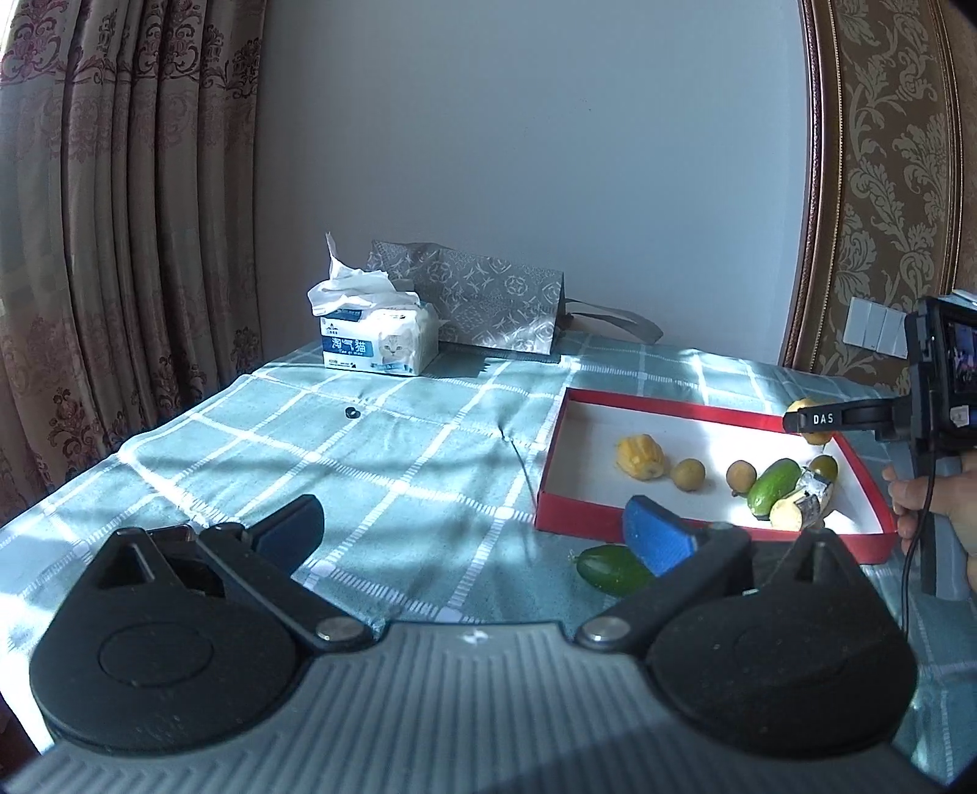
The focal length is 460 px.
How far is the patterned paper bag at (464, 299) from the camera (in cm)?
63.8
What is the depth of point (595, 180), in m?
0.778
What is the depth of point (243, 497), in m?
0.324
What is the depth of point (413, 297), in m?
0.546
